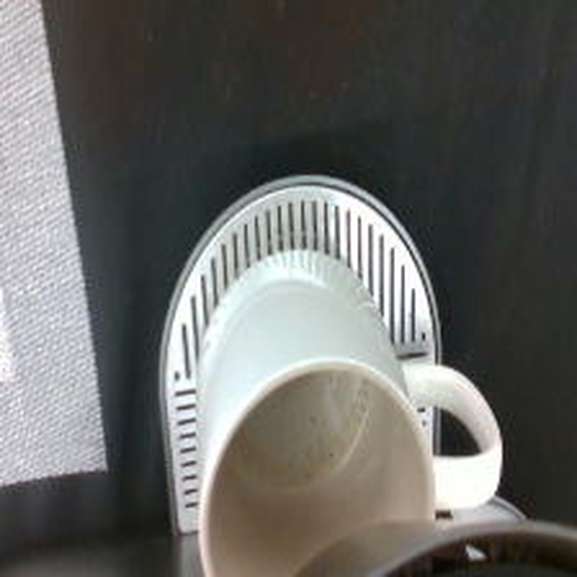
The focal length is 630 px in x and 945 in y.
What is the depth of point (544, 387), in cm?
38.0
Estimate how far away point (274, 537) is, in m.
0.311
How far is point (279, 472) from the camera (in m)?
0.334
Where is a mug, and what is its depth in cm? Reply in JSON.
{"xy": [310, 436], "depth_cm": 33.3}
